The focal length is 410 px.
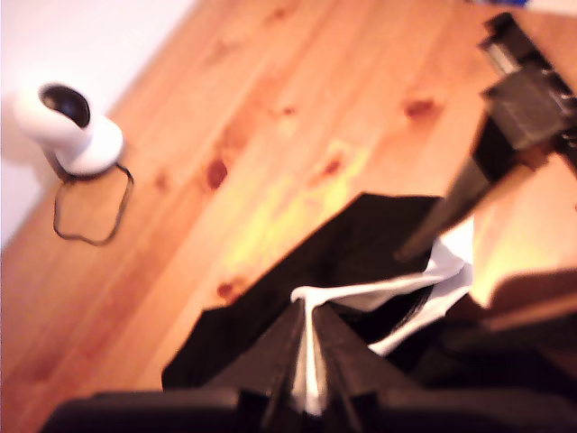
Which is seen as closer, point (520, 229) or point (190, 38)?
point (520, 229)

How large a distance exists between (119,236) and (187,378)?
212mm

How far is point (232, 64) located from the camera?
21.29 inches

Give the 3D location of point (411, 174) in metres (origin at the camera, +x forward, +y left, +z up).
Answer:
(0.396, -0.109, 0.049)

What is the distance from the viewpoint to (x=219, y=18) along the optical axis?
589 millimetres

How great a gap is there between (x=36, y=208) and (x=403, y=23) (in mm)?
513

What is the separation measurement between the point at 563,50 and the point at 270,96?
0.309m

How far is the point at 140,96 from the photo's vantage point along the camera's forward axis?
568mm

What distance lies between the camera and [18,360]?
0.441 meters

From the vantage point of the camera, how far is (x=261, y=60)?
0.526 m

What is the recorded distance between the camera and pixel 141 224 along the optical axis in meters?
0.471

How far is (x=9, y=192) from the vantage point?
0.509m

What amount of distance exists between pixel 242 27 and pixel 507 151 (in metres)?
0.505

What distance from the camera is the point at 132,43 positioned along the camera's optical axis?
1.883 feet

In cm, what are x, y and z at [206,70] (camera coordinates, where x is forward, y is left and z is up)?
(55.1, 12.5, 20.8)

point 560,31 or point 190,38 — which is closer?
point 560,31

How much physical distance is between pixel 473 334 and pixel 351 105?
0.331 m

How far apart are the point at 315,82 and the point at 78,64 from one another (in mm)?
306

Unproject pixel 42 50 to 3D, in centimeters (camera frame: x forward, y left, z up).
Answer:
(48.4, 30.3, 20.8)

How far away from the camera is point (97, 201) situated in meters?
0.505

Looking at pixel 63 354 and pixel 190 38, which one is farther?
pixel 190 38
